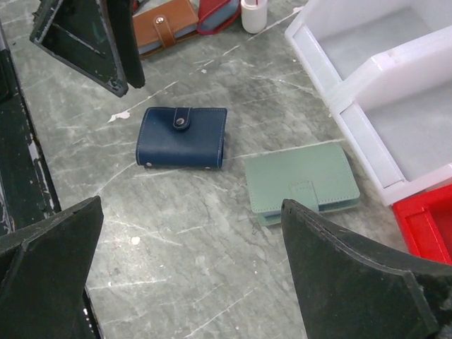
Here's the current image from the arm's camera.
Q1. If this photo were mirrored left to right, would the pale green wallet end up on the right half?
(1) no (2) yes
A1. (1) no

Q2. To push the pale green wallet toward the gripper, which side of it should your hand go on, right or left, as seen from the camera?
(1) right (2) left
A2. (1) right

